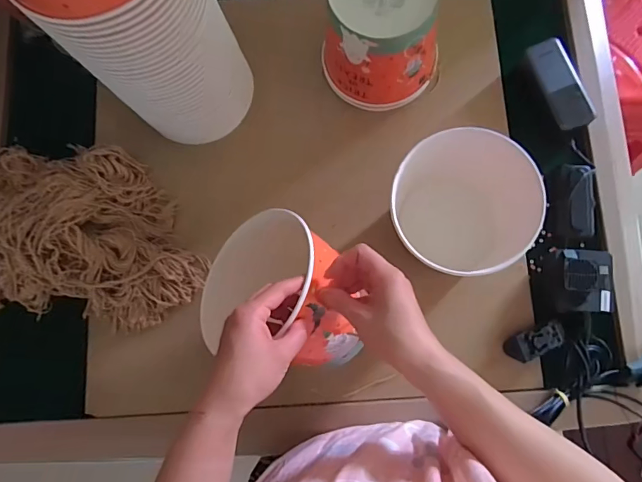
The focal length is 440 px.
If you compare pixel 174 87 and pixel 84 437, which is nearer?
pixel 174 87

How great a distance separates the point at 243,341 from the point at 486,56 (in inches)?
21.05

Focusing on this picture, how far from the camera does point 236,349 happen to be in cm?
35.8

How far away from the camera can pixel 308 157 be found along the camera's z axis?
64.0 centimetres

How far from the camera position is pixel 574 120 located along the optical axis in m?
0.57

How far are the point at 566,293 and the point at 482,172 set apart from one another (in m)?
0.19

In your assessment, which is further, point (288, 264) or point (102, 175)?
point (102, 175)

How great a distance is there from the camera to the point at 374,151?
64.2 centimetres

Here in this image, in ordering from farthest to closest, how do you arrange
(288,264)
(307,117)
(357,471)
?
(307,117) > (288,264) > (357,471)

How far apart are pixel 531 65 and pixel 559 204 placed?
0.19m

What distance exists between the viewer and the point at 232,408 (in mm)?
344

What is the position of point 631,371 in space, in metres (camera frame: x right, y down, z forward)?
(0.375, 0.157, 0.510)

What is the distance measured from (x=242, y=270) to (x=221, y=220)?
14.5 centimetres

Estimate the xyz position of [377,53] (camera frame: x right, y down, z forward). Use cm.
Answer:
(6.9, -22.4, 52.6)

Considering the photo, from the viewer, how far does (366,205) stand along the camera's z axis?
0.61 meters

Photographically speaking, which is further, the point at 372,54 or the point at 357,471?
the point at 372,54

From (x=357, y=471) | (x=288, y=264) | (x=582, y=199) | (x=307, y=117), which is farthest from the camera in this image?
(x=307, y=117)

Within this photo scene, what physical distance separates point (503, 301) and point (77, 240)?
21.36 inches

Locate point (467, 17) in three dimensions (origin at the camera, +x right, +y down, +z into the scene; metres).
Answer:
(0.215, -0.324, 0.632)

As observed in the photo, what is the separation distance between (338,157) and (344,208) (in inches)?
3.16

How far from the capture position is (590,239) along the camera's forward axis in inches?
22.57

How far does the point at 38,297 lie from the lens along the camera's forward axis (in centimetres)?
61.6

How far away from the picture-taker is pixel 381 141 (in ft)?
2.11
